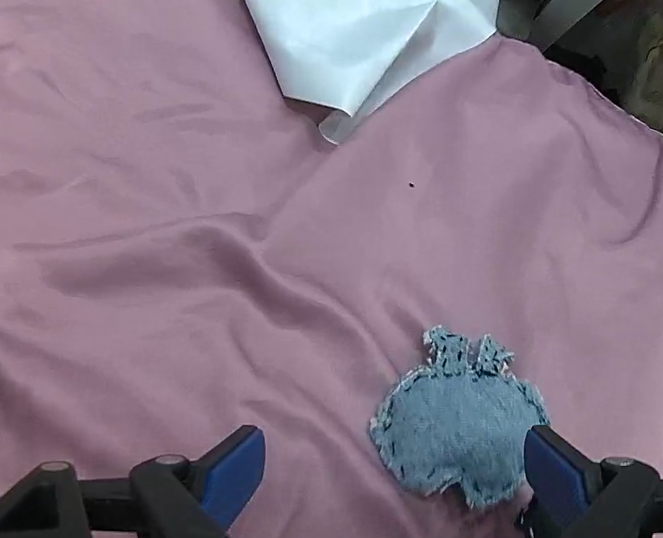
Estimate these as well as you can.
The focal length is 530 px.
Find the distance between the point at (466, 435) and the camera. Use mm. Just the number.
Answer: 175
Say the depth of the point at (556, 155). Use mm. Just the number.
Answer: 284
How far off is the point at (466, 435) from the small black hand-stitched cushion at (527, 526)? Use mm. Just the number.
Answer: 46
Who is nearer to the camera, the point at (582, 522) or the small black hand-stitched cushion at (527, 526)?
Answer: point at (582, 522)
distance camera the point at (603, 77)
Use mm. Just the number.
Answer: 747
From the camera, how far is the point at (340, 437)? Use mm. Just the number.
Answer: 186
